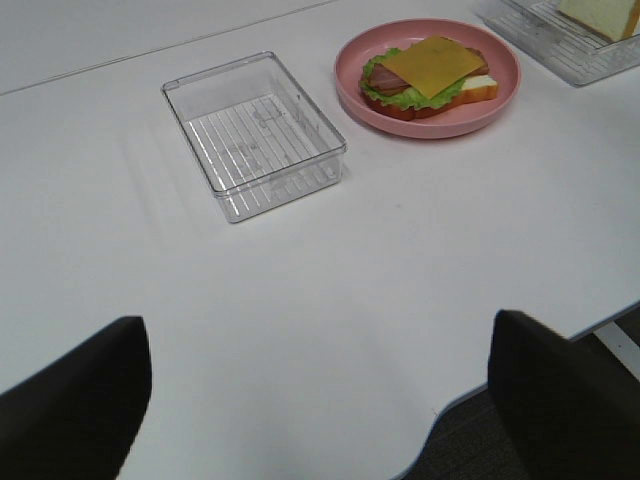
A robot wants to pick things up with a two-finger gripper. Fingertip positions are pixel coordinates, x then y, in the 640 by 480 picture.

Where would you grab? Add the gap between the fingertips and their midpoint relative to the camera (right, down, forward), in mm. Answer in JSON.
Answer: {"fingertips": [[284, 124], [332, 115]], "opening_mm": 53, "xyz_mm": [-10, -106, 529]}

